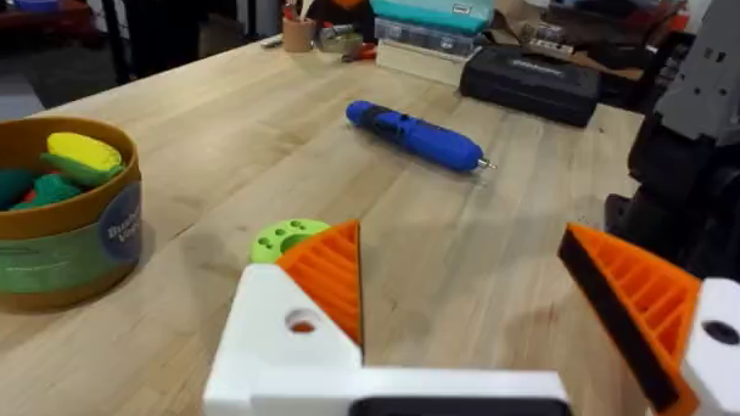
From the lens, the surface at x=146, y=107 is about 61.7 cm away.
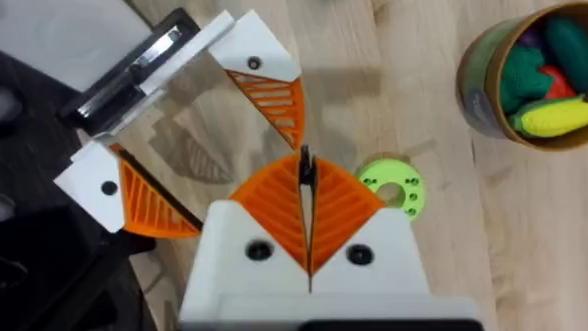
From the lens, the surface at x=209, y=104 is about 41.8 cm away.
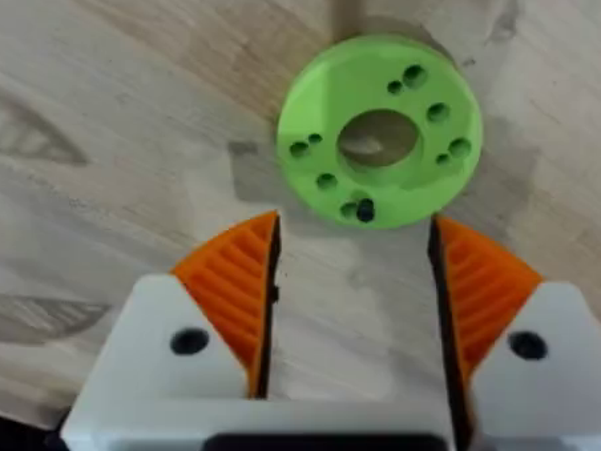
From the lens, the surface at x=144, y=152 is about 23.8 cm away.
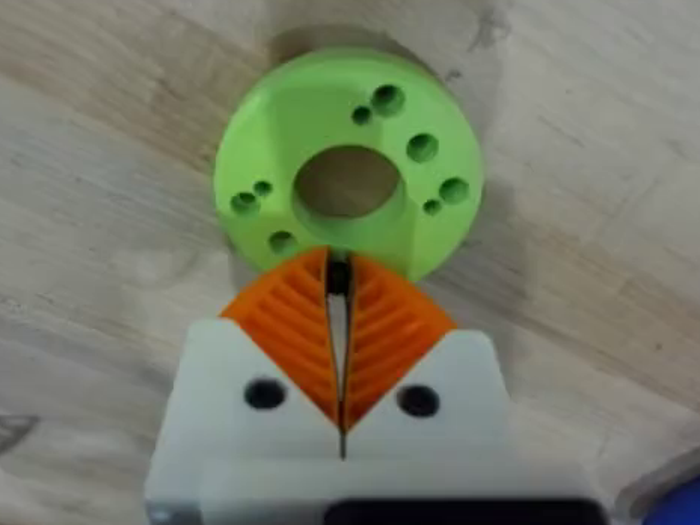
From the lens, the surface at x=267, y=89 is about 17.7 cm away.
